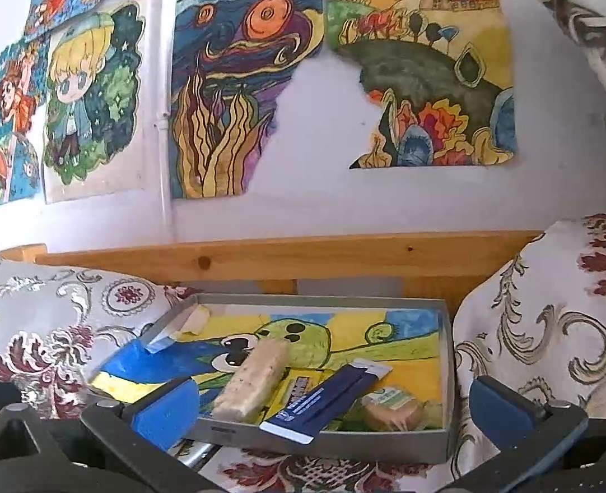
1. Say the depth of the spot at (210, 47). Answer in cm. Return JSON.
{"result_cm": 61.9}
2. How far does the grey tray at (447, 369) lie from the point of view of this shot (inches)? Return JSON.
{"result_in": 14.8}
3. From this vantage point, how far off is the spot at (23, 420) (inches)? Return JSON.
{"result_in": 2.6}
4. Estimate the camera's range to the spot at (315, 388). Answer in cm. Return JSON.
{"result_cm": 36.2}
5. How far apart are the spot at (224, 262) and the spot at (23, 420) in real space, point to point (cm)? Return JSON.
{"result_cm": 52.7}
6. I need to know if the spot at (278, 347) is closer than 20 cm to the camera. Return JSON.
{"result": false}
